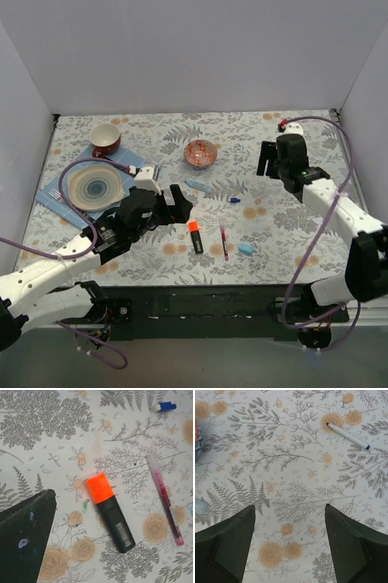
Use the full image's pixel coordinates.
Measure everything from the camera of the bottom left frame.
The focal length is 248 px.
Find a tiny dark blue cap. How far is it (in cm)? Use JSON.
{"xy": [166, 407], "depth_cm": 38.4}
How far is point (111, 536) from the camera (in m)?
0.321
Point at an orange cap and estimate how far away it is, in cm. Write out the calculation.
Location: (100, 488)
Endpoints: (93, 476), (105, 499)
Span in pixels = √((105 - 93)² + (499 - 476)²) = 26 px
True span ≈ 3.2 cm
Depth = focal length × true span / span in pixels = 248 × 3.2 / 26 = 30.5 cm
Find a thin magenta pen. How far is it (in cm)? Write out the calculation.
Location: (164, 498)
Endpoints: (149, 455), (181, 545)
Span in pixels = √((181 - 149)² + (545 - 455)²) = 96 px
True span ≈ 14.0 cm
Depth = focal length × true span / span in pixels = 248 × 14.0 / 96 = 36.2 cm
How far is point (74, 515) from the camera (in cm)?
30.7
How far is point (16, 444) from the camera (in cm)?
29.3
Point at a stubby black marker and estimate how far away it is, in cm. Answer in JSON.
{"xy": [113, 519], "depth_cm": 31.2}
